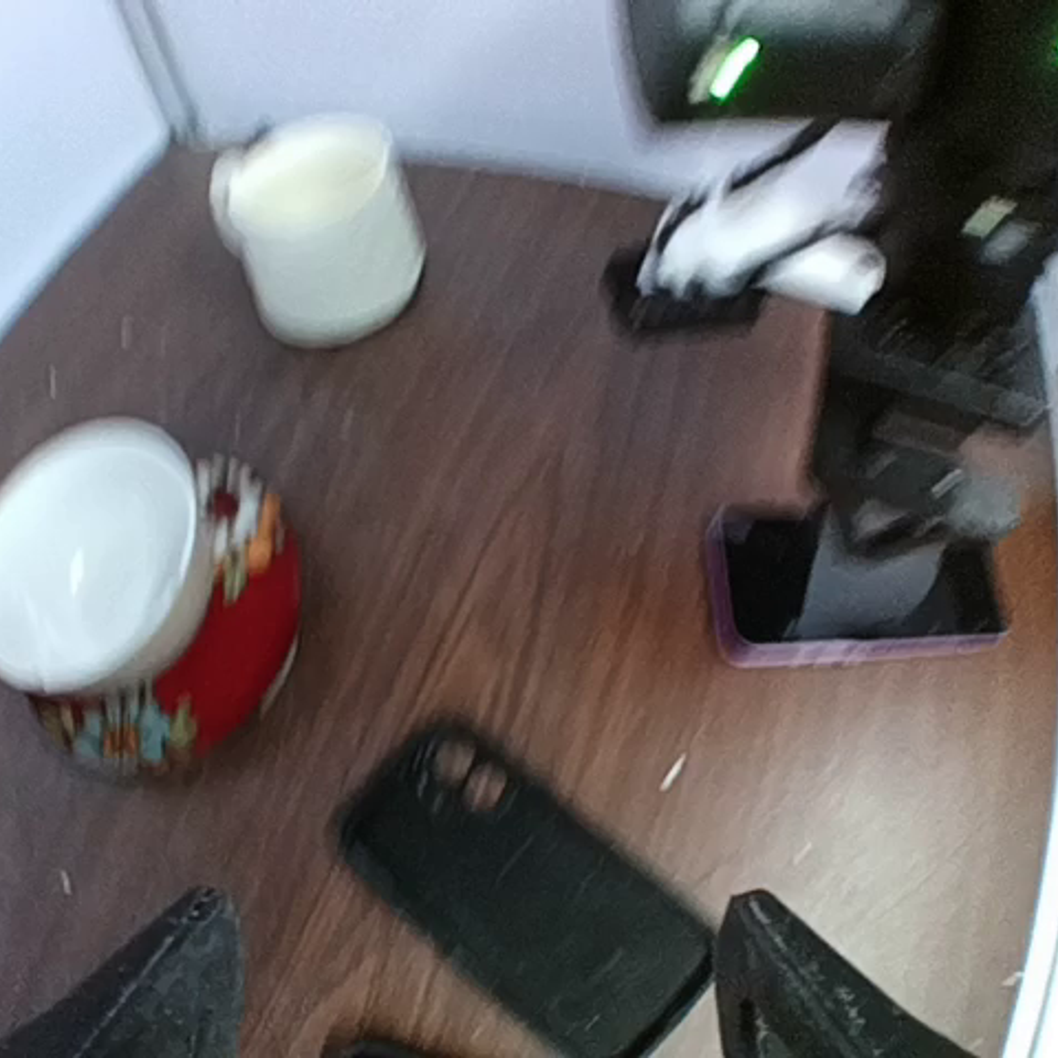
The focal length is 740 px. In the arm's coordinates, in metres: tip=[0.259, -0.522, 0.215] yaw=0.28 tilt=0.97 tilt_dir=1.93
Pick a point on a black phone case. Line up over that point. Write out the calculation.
Black phone case: at (543, 913)
Where the gripper would land: (540, 946)
Offset right in the picture: about 0.001 m
Offset up in the picture: about 0.013 m
Picture right, in the arm's axes = (cos(yaw), sin(yaw)) = (cos(0.28), sin(0.28)) = (0.961, 0.276)
Picture up, in the arm's axes = (-sin(yaw), cos(yaw)) = (-0.276, 0.961)
Move = offset right * picture right + offset up * picture up = 0.001 * (0.961, 0.276) + 0.013 * (-0.276, 0.961) = (-0.003, 0.013) m
Target = tip + move = (0.259, -0.522) + (-0.003, 0.013) = (0.256, -0.509) m
Distance to move = sqrt((-0.003)^2 + 0.013^2) = 0.013 m
Lined up already (within 0.02 m)? 0.013 < 0.02, so yes
